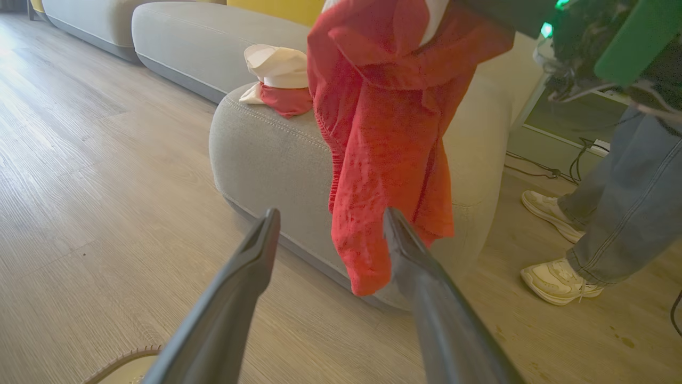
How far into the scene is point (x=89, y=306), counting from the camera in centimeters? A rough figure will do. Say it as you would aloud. Forty-seven centimetres
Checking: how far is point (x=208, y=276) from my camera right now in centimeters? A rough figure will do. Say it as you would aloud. Fifty-seven centimetres
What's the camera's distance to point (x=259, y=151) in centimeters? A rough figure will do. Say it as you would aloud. Forty-eight centimetres
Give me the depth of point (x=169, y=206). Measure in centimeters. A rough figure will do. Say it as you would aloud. Seventy centimetres
